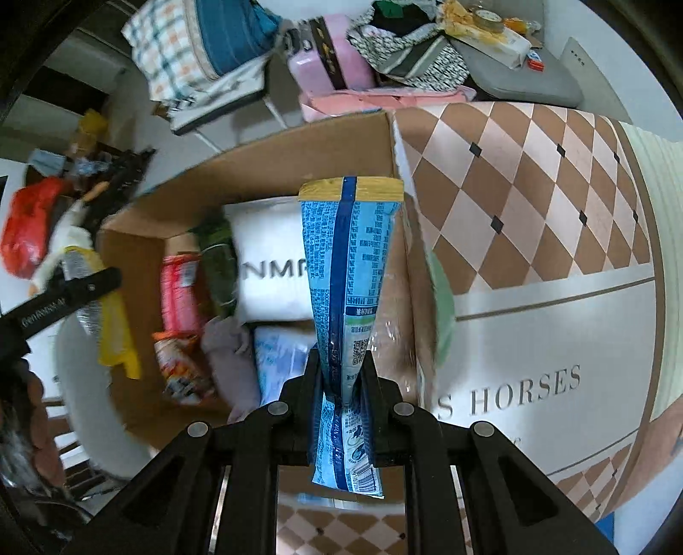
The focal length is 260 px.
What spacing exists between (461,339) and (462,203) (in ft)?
0.407

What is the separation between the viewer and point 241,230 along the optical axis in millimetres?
199

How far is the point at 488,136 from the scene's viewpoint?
20.3 centimetres

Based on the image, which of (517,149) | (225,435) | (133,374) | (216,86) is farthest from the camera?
(216,86)

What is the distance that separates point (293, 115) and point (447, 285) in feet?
3.837

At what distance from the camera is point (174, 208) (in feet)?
0.705

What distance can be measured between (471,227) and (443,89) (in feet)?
2.053

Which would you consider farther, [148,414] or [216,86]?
[216,86]

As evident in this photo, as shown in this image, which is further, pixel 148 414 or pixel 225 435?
pixel 148 414

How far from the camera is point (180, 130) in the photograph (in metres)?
0.703

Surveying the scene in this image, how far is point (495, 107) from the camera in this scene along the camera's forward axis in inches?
7.75

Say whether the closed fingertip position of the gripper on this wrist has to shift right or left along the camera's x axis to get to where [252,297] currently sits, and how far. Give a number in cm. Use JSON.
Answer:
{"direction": "left", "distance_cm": 6.7}

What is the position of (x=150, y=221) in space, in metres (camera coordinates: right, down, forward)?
(-0.207, -0.075, 0.228)

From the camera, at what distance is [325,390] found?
10.2cm

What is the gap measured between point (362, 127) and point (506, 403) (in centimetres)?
26.8

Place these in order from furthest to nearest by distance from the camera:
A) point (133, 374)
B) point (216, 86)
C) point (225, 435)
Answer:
point (216, 86)
point (133, 374)
point (225, 435)

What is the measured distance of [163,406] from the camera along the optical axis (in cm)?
26.4

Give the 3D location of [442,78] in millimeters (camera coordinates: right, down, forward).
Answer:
(289, -588, 513)

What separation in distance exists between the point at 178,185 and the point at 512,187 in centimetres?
30.3

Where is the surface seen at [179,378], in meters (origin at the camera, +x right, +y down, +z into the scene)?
(-0.171, 0.095, 0.233)

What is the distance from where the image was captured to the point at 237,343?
22.7 centimetres

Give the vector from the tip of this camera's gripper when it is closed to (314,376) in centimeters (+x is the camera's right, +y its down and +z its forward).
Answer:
(-1.0, -0.4, -3.6)

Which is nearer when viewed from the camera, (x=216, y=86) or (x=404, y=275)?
(x=404, y=275)

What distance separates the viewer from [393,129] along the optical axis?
12.9 centimetres

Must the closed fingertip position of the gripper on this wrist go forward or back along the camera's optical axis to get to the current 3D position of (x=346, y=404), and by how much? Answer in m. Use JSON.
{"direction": "back", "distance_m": 0.029}

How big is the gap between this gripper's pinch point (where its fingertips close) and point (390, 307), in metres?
0.109

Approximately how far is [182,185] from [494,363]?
31.7 cm
